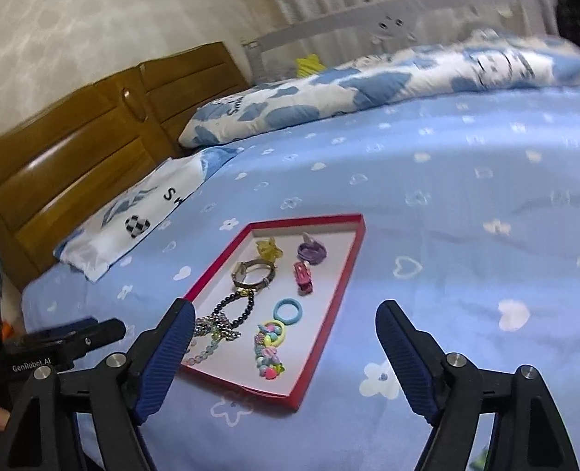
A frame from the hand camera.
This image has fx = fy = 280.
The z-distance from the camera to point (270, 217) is 21.2 inches.
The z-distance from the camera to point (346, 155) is 25.2 inches.
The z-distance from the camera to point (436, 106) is 28.2 inches.
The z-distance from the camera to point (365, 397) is 8.2 inches.
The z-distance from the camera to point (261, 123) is 42.1 inches.
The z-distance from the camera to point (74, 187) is 32.6 inches.
